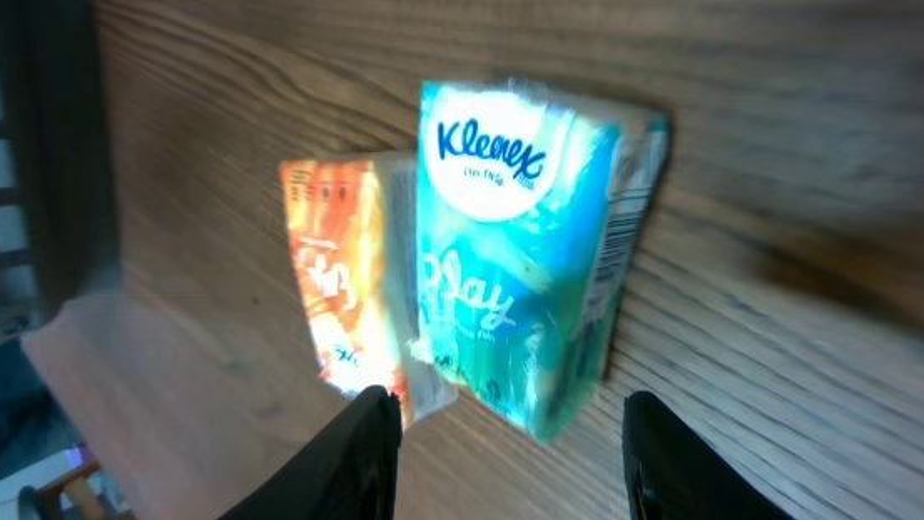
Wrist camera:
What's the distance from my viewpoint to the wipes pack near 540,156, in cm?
10.6
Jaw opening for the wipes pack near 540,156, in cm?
4.8
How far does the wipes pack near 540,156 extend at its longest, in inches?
2.8
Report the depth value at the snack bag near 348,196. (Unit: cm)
14.2
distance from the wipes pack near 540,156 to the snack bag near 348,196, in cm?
6.1
